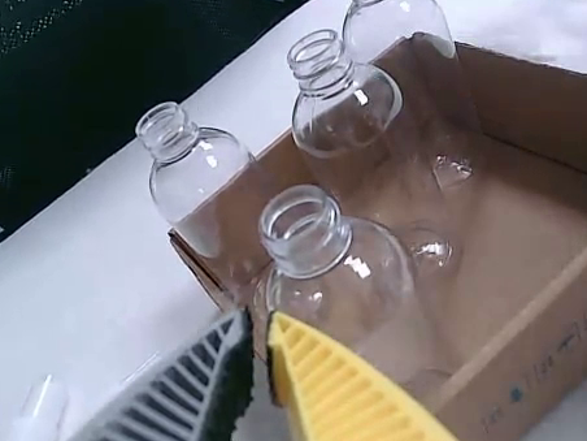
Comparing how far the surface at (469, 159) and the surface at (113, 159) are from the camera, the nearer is the surface at (469, 159).
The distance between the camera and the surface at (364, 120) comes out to 8.6 inches.
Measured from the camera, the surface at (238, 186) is 9.8 inches away.
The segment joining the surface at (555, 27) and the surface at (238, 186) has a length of 8.9 inches.
